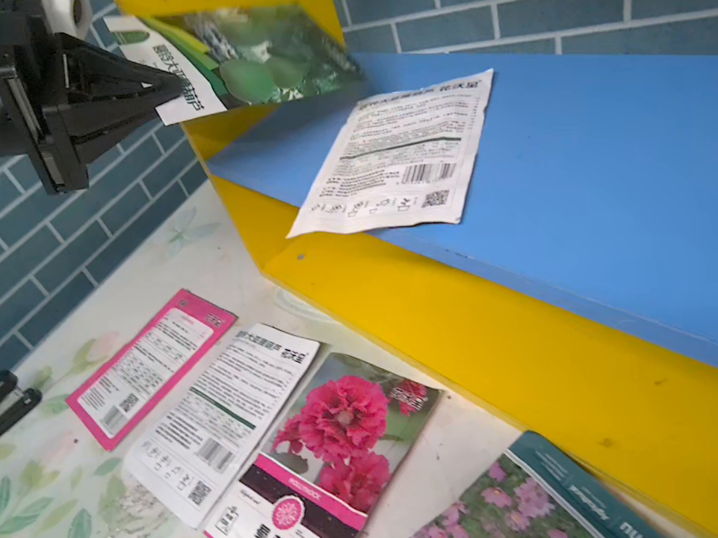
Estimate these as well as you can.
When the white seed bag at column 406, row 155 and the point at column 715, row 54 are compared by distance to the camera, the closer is the white seed bag at column 406, row 155.
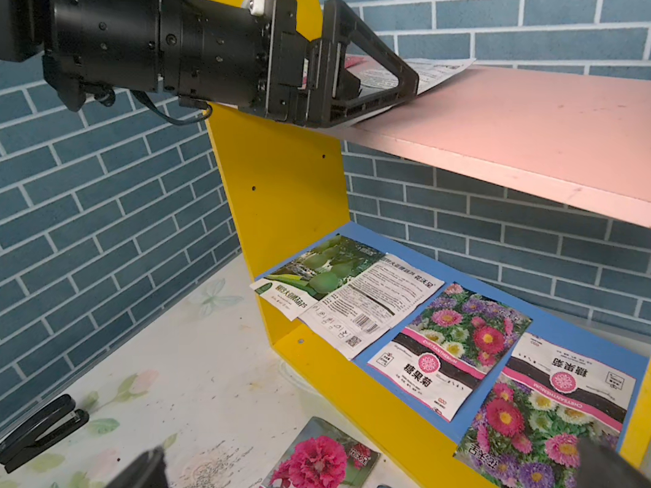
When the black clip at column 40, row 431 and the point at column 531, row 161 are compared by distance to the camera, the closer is the point at column 531, row 161.
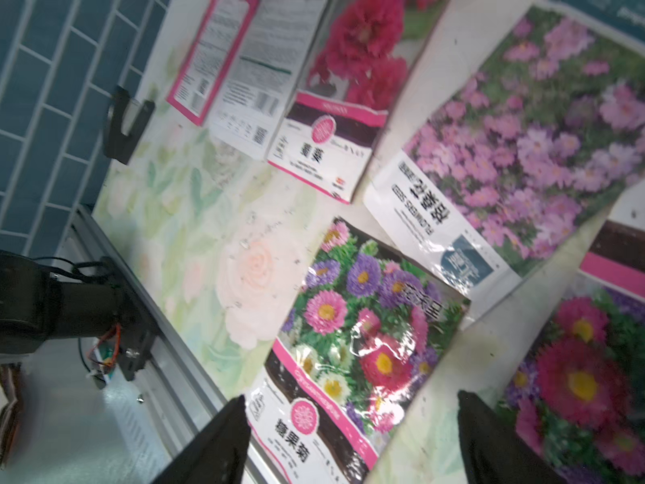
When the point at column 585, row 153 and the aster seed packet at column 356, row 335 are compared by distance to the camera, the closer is the point at column 585, row 153.
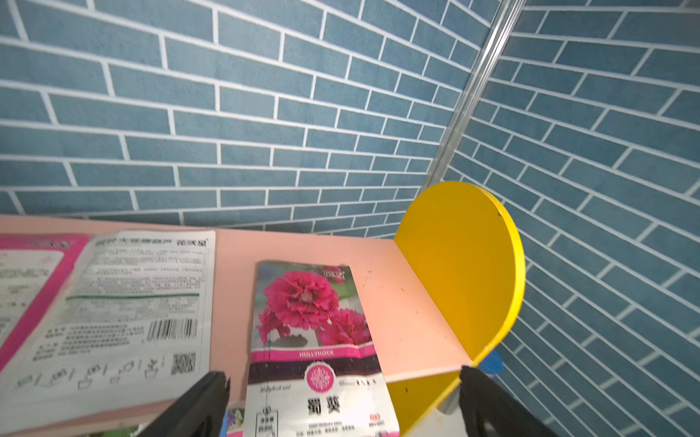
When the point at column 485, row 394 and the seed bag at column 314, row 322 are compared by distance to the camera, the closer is the point at column 485, row 394.
